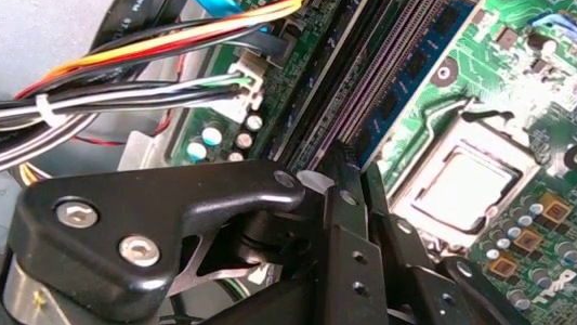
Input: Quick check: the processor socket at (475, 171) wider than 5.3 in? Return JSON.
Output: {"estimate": false}
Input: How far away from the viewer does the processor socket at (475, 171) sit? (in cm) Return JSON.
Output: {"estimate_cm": 18.4}
